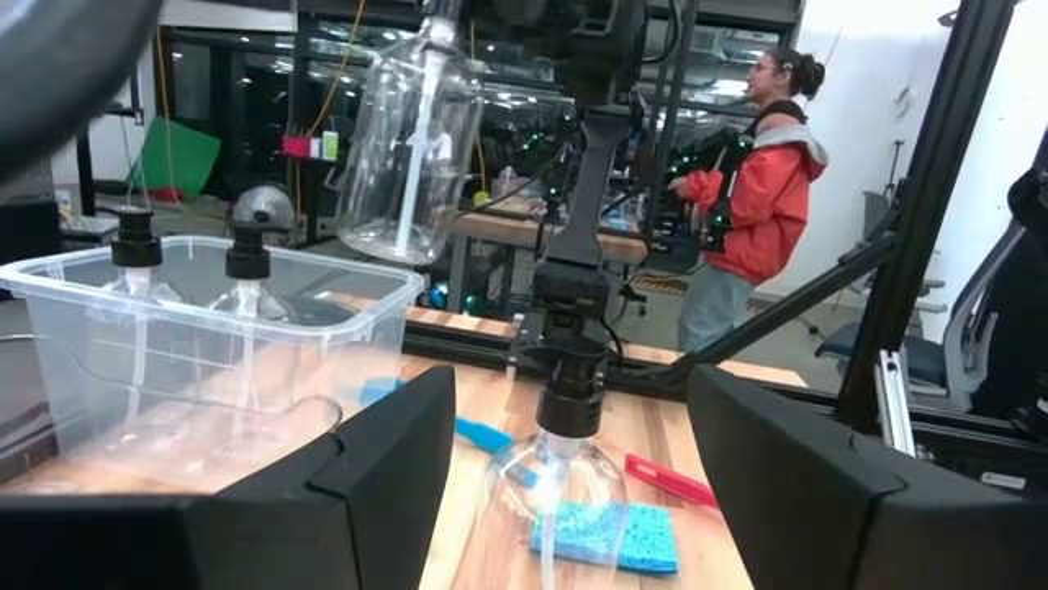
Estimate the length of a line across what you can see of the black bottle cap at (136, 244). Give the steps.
True size ~ 3.8 cm
Edges: (136, 208), (136, 266)
Apparent size = 266 - 208 = 58 px
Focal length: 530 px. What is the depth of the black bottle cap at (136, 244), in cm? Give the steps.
Depth = focal length * true size / apparent size = 530 * 3.8 / 58 = 34.7 cm
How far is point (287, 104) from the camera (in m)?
4.538
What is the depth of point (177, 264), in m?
0.440
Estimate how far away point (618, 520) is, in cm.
24.6
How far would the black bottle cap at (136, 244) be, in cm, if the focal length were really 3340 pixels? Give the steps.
Depth = focal length * true size / apparent size = 3340 * 3.8 / 58 = 218.8 cm
